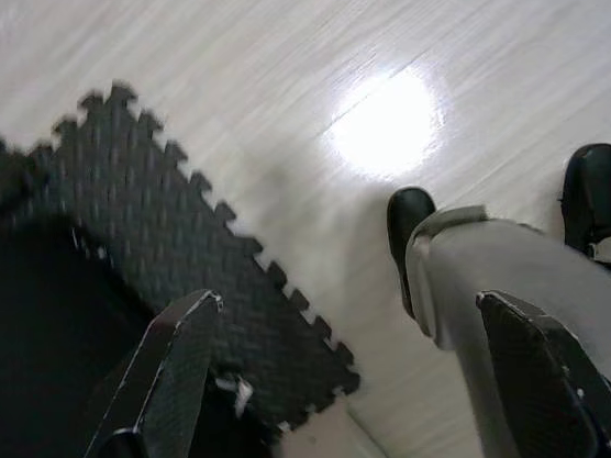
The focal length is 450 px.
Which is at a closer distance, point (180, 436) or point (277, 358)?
point (180, 436)

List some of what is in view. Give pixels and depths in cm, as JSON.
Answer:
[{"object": "black foam mat", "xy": [128, 224], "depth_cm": 66.2}]

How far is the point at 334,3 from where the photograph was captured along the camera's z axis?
0.603 m

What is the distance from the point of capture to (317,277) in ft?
2.174

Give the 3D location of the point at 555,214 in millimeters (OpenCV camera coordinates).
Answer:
(356, -21, 621)

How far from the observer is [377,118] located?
62.3cm

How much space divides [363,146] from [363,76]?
9.6 centimetres

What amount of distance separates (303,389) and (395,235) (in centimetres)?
27.6

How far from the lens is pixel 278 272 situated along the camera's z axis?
2.172 feet

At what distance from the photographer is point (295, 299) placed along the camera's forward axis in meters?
0.667

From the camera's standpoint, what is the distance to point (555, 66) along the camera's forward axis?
59.1cm

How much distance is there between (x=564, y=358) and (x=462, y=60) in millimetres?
605

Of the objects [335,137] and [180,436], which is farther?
[335,137]

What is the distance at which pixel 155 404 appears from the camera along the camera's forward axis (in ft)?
0.242

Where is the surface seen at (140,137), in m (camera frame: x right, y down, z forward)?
(-0.237, -0.131, 0.648)

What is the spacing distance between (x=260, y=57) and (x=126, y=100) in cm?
20.2

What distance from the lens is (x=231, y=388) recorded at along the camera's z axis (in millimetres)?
683

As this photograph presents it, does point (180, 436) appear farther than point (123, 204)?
No
